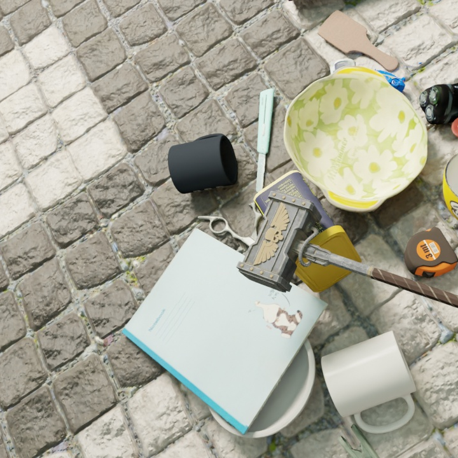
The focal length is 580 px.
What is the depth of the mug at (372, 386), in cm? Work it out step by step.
Edge pixels: (356, 343), (391, 431)
True span across the line of sight ≈ 11.1 cm
Span in pixels = √((391 - 356)² + (431 - 343)²) = 95 px
Distance from the camera = focal length · true span / span in pixels = 580 · 11.1 / 95 = 67.8 cm
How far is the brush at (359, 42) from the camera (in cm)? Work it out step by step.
Edge pixels: (325, 20), (395, 69)
True span across the line of sight ≈ 12.8 cm
Span in pixels = √((395 - 325)² + (69 - 20)²) = 85 px
Distance from the camera = focal length · true span / span in pixels = 580 · 12.8 / 85 = 87.3 cm
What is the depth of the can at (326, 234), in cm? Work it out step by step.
Edge pixels: (273, 181), (339, 281)
True span across the line of sight ≈ 15.0 cm
Span in pixels = √((339 - 273)² + (281 - 181)²) = 120 px
Distance from the camera = focal length · true span / span in pixels = 580 · 15.0 / 120 = 72.5 cm
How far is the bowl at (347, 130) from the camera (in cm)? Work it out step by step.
Edge pixels: (311, 82), (403, 191)
True span across the line of sight ≈ 18.8 cm
Span in pixels = √((403 - 311)² + (191 - 82)²) = 143 px
Distance from the camera = focal length · true span / span in pixels = 580 · 18.8 / 143 = 76.3 cm
